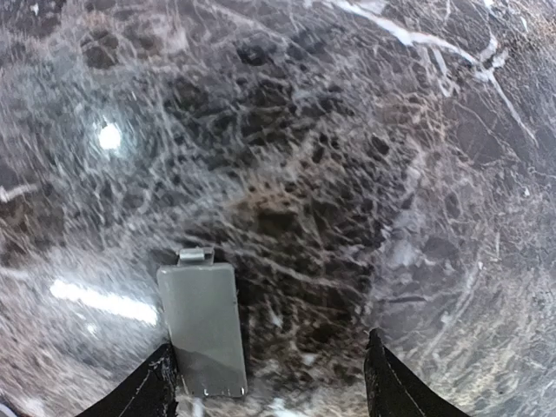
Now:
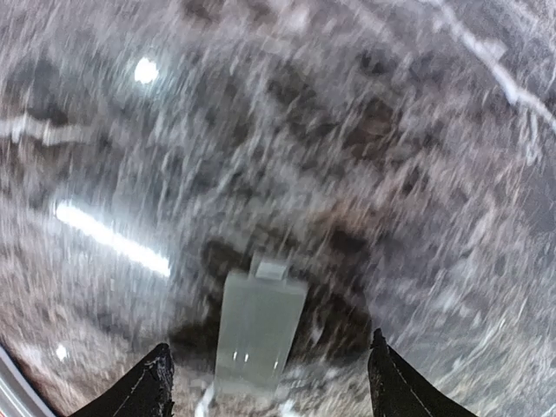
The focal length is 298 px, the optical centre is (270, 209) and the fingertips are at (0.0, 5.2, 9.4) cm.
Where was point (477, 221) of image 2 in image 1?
[407, 169]
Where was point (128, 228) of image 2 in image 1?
[82, 261]
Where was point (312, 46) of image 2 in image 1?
[196, 56]
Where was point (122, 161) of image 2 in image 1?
[65, 202]
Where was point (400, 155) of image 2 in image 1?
[300, 129]
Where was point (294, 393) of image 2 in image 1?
[278, 388]
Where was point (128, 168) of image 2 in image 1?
[70, 208]
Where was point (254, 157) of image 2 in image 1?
[167, 168]
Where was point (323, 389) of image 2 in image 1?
[308, 378]
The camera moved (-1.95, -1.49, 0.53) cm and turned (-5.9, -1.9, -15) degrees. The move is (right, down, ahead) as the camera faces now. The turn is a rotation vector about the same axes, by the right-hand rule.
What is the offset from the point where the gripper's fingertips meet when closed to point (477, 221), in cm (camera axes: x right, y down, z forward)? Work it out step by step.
Match in image 1: (407, 169)
Lens distortion: too large to triangulate
Estimated depth: about 9.0 cm
Right of the camera: about 7.5 cm
Down from the camera: about 0.5 cm
Offset = (right, down, depth) - fingertips = (7.5, 0.5, 9.0) - (0.0, 5.2, 9.4) = (7.5, -4.7, -0.4) cm
Is that point where the fingertips would close? no
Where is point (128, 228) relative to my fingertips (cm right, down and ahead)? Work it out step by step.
Match in image 1: (82, 261)
Lens distortion: large, but it has little effect on this depth
Without the rotation = (82, 261) rotated by (5.9, 1.9, 15) degrees = (93, 182)
Shift in y = 182 - 228 = -46 px
Pixels from centre = 182 - 209 = -27 px
Depth = (focal length * move down - pixels from centre * move ahead) / shift = (298 * (-1.49) - (-27) * 0.53) / (-46) = (-444.02 - (-14.31)) / (-46) = -429.71 / (-46) = 9.3 cm
Right of the camera: about -4.8 cm
Down from the camera: about 0.7 cm
Offset = (right, down, depth) - fingertips = (-4.8, 0.7, 9.3) - (0.0, 5.2, 9.4) = (-4.8, -4.5, -0.1) cm
Is that point where the fingertips would close? no
